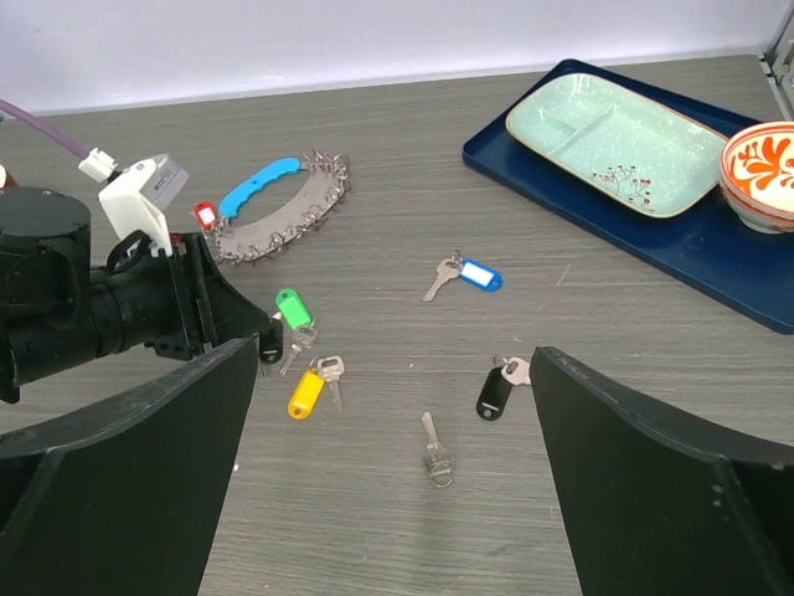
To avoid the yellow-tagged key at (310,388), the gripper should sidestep right.
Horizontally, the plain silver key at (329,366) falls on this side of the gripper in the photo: left
